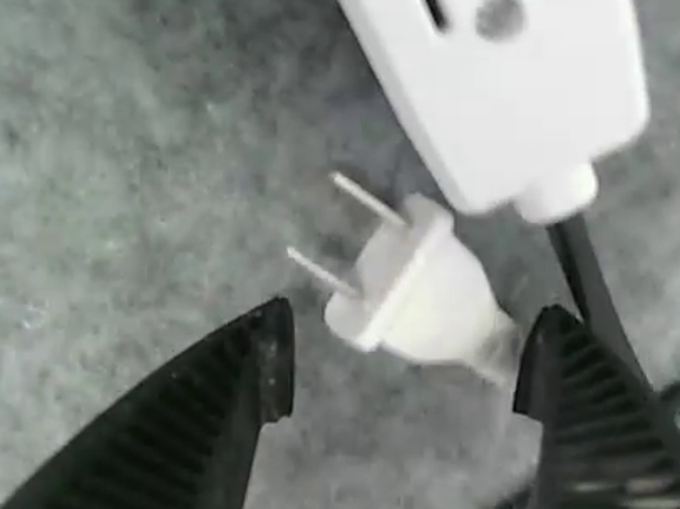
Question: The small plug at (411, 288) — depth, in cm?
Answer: Close to 10.9 centimetres.

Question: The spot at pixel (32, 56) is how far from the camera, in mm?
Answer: Estimated at 105 millimetres.

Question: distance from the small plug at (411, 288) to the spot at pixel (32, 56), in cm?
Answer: Best guess: 6.3 centimetres.

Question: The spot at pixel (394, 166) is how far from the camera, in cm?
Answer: The depth is 11.3 centimetres.

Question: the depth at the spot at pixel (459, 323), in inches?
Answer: It's roughly 4.6 inches from the lens.

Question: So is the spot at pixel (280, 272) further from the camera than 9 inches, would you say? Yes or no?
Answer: No

